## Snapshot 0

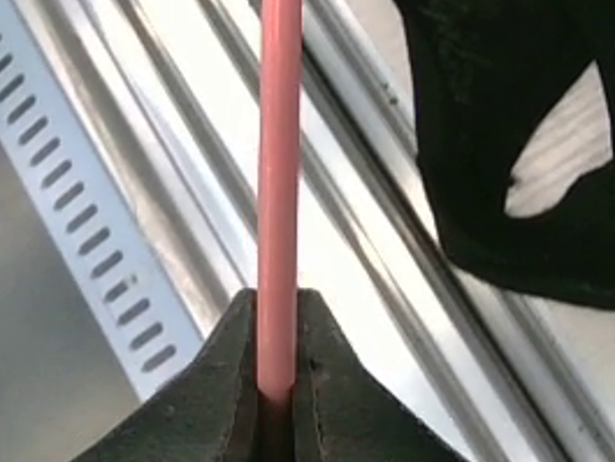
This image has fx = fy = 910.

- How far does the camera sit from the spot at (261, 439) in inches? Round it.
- The spot at (261, 439) is at a depth of 4 inches.
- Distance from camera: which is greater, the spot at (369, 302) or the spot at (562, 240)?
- From the camera's viewpoint, the farther of the spot at (369, 302) and the spot at (562, 240) is the spot at (369, 302).
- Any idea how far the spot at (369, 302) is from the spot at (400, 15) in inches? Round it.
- Measured point to point, the spot at (369, 302) and the spot at (400, 15) are 4 inches apart.
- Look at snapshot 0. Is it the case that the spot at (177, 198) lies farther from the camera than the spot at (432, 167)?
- Yep
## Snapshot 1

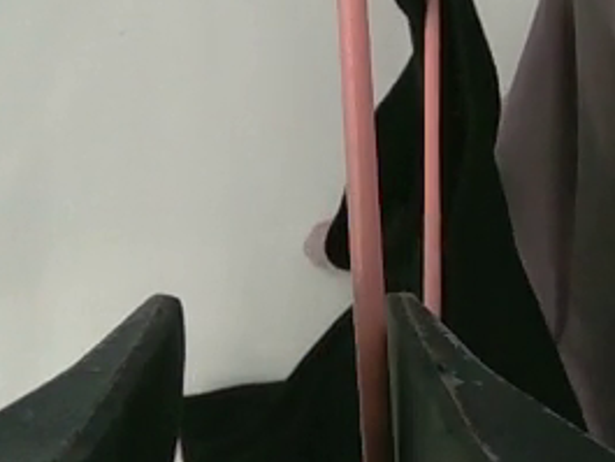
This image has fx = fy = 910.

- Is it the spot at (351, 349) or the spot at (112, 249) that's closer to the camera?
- Between the spot at (112, 249) and the spot at (351, 349), the nearer to the camera turns out to be the spot at (351, 349).
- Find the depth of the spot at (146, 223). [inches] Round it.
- From where the picture was taken, the spot at (146, 223) is about 26 inches away.
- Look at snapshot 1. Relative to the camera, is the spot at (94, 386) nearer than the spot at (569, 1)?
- Yep
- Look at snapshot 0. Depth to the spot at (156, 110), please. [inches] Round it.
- The spot at (156, 110) is at a depth of 14 inches.
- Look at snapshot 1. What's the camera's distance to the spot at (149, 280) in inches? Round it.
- The spot at (149, 280) sits 25 inches from the camera.
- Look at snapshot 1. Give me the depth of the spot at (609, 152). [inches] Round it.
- The range from the camera to the spot at (609, 152) is 12 inches.
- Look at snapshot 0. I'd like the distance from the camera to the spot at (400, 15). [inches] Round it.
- The range from the camera to the spot at (400, 15) is 13 inches.
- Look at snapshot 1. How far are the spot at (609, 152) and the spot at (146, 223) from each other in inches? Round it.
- Measured in 3D, the distance from the spot at (609, 152) to the spot at (146, 223) is 16 inches.
